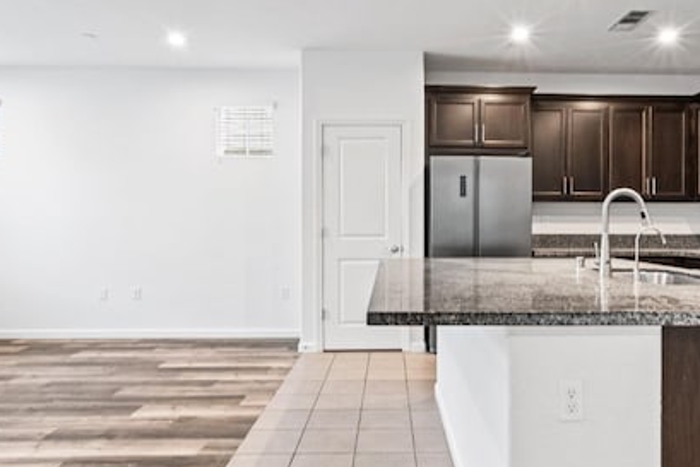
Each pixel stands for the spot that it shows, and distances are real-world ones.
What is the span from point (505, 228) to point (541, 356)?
3.45 metres

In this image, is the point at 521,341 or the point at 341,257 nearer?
the point at 521,341

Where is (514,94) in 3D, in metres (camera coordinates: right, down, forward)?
(1.49, -1.25, 5.29)

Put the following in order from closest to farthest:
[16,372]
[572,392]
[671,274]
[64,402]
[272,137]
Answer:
1. [572,392]
2. [671,274]
3. [64,402]
4. [16,372]
5. [272,137]

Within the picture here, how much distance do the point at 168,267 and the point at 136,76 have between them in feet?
6.21

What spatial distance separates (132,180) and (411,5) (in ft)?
11.3

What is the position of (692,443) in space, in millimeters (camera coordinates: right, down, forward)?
(964, 591, 1681)

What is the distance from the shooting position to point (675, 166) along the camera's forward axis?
17.9 ft

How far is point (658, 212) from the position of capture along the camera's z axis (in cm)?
572

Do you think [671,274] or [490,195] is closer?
[671,274]

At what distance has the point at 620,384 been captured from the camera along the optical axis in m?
1.67

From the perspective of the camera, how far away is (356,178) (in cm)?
518

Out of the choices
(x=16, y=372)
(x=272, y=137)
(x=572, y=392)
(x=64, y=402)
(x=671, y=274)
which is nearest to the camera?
(x=572, y=392)

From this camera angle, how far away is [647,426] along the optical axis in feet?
5.49

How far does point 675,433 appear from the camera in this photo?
5.51 feet

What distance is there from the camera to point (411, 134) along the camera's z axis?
16.8 ft

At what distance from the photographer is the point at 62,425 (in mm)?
3687

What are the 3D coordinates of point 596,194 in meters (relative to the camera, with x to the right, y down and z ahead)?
(2.32, -0.37, 5.52)

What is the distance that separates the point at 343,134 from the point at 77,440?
2.92m

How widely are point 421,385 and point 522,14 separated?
264 centimetres

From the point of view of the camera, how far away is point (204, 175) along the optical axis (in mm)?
6021

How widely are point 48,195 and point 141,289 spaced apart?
1.27 metres

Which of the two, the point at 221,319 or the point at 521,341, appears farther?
the point at 221,319
